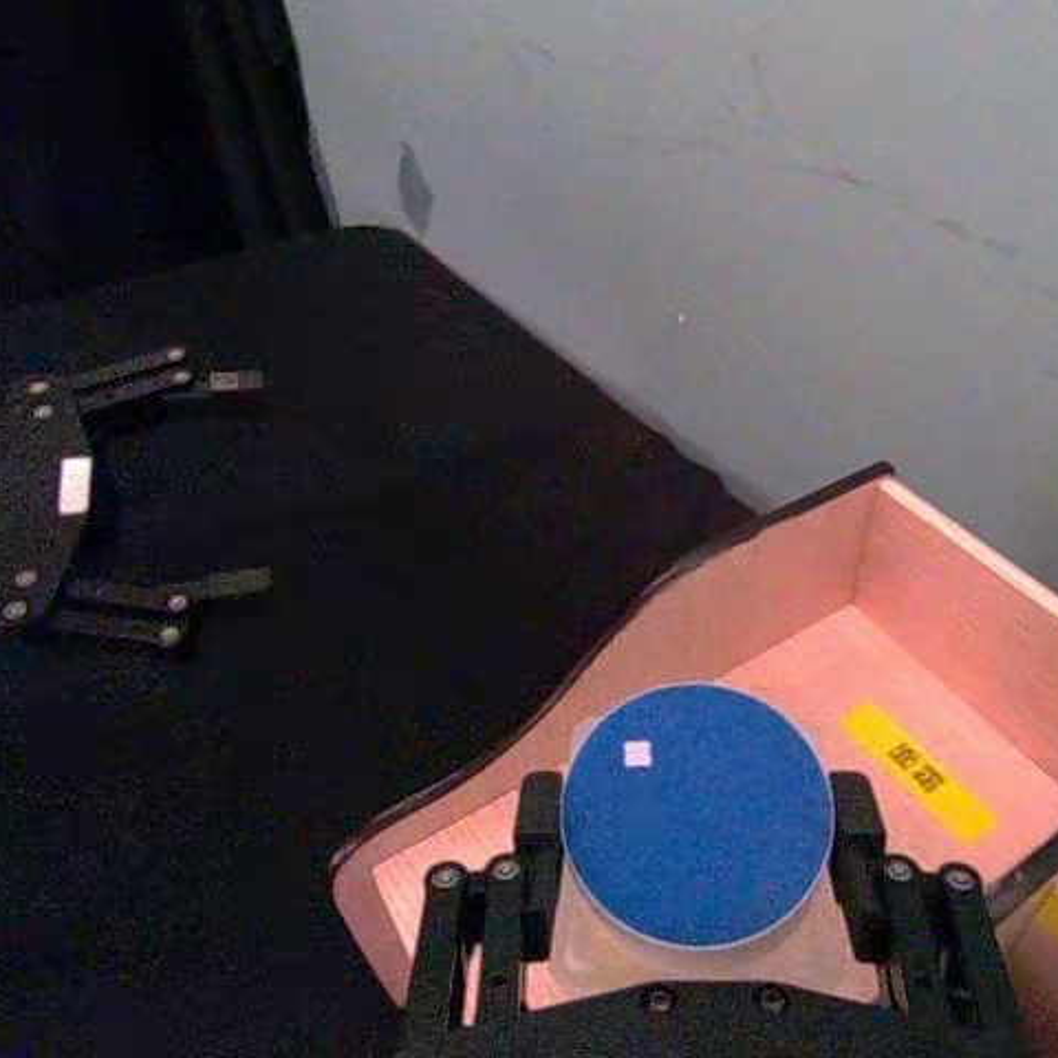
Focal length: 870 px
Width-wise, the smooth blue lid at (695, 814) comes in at 4.6 cm.
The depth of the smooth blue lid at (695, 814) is 14.5 cm.
